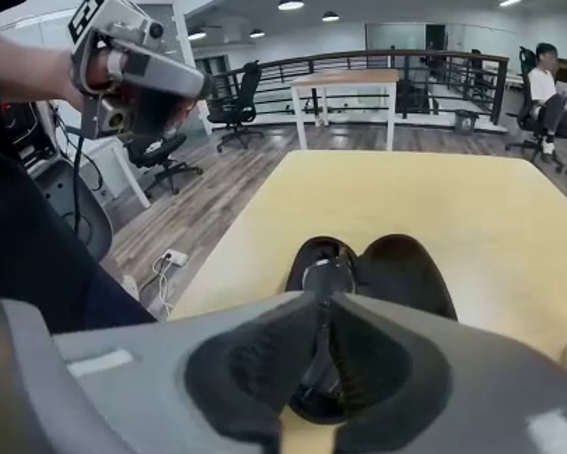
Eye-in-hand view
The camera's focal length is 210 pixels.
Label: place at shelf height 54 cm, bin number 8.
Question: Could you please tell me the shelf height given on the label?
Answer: 54 cm

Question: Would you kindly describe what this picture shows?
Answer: A gripper reaches toward a dark, rounded object on a table in an office-like room, while someone's hand holds another device at the left.

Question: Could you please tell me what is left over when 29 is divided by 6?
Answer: A remainder of 5

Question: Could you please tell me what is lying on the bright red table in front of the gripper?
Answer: The table is pale yellow, not red.

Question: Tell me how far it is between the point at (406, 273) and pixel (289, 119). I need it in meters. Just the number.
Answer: 3.51

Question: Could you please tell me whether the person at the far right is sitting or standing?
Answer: The person at the far right is sitting.

